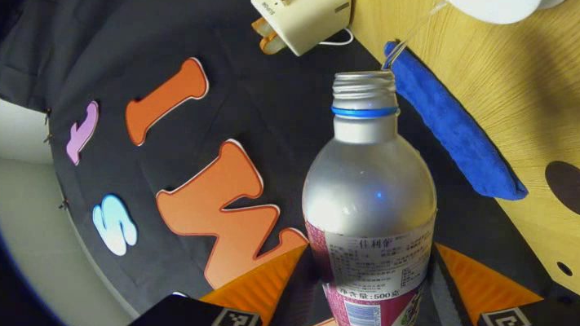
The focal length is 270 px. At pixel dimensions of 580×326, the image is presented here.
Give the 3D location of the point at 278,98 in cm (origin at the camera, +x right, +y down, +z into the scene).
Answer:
(-2.9, -15.6, 54.7)

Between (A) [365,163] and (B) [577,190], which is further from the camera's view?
(B) [577,190]

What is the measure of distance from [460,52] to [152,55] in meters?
0.640

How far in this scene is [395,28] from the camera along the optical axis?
307 millimetres

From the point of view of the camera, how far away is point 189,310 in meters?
0.073

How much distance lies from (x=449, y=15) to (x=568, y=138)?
177mm

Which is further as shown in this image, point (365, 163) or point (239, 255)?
point (239, 255)

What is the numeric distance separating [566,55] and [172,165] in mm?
718

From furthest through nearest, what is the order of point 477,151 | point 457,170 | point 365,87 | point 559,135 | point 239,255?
point 239,255, point 457,170, point 477,151, point 559,135, point 365,87

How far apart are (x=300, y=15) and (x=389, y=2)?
0.140 meters

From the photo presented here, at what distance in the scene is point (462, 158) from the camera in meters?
0.376

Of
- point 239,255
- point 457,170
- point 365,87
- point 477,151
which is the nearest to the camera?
point 365,87

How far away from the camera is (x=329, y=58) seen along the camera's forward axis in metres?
0.511

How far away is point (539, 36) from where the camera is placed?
93 mm

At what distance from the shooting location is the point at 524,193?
0.253 metres

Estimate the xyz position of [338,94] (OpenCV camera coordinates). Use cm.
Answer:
(1.6, -2.7, 8.8)

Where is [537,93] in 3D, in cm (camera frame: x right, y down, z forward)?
(19.8, -6.5, 13.4)

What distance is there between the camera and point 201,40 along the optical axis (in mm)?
513

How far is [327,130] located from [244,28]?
31.7 centimetres

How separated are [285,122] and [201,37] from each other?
302 mm

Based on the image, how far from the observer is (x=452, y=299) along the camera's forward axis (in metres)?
0.069

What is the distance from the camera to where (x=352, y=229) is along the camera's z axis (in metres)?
0.086

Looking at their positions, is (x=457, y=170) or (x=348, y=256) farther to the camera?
(x=457, y=170)
